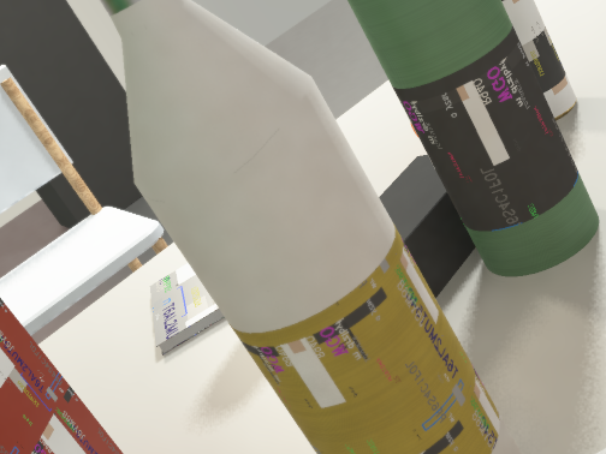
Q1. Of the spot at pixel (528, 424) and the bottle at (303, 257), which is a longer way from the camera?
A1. the spot at pixel (528, 424)

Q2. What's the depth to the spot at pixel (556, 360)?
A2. 517 millimetres

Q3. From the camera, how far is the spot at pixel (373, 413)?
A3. 389 millimetres

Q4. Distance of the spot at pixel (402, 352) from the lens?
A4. 385 millimetres

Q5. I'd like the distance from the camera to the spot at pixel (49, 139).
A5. 2042 millimetres

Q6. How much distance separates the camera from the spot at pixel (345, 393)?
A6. 385 millimetres

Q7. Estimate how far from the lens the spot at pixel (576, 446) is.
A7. 451 millimetres

